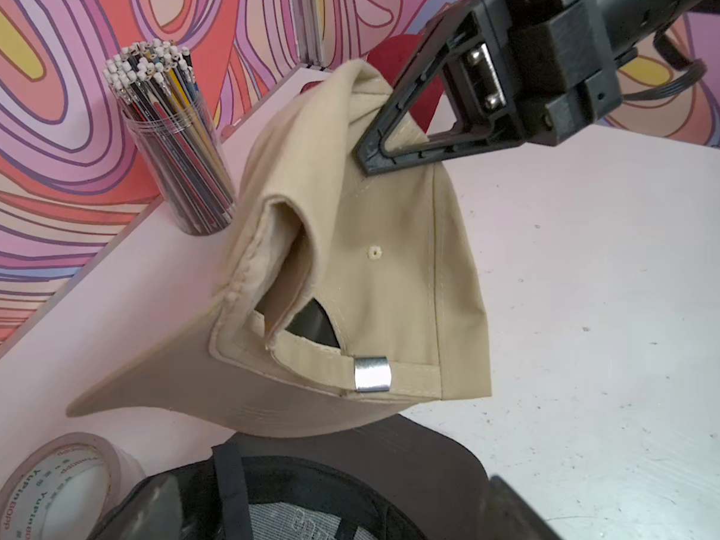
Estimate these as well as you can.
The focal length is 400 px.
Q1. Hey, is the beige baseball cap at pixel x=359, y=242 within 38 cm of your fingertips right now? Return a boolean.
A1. true

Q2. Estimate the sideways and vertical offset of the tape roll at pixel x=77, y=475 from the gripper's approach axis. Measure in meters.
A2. Move the gripper 0.211 m left and 0.213 m down.

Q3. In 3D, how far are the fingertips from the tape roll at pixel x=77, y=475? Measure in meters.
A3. Something like 0.345 m.

